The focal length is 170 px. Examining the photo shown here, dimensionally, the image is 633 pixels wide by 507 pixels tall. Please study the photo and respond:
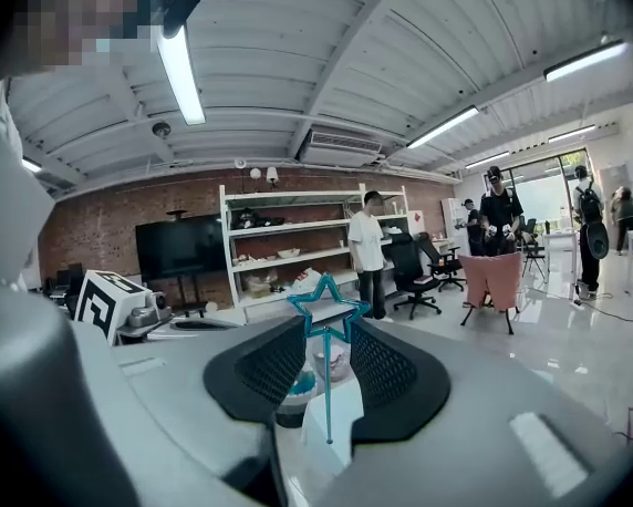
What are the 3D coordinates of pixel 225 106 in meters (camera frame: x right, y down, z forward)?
(-1.097, -1.649, 1.393)

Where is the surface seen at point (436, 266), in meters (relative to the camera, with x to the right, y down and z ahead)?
(1.815, 0.226, 2.187)

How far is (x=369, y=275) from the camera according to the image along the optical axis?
1.860 metres

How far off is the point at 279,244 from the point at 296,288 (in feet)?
2.720

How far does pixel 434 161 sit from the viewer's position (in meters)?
3.357

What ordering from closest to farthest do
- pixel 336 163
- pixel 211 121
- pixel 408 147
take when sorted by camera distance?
pixel 211 121
pixel 408 147
pixel 336 163

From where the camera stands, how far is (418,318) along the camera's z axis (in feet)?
6.236

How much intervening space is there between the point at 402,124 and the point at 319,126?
1356mm

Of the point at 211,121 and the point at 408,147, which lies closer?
the point at 211,121

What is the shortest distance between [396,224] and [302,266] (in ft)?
6.379

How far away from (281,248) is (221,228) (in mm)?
956

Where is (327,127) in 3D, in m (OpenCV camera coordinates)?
(0.131, -1.878, 2.105)

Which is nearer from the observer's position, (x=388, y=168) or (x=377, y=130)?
(x=377, y=130)

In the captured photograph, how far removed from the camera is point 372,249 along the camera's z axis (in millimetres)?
1808

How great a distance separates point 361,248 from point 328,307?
109.1cm

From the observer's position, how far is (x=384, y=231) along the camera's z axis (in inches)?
113.28

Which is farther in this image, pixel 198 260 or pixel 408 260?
pixel 408 260

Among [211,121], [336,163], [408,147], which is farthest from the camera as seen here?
[336,163]

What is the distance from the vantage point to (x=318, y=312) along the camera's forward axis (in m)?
2.273

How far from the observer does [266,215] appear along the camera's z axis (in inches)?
99.92

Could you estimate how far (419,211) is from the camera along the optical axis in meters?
2.956

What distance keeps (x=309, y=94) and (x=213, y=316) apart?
10.537 ft

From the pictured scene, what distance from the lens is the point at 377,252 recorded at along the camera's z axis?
184.2cm
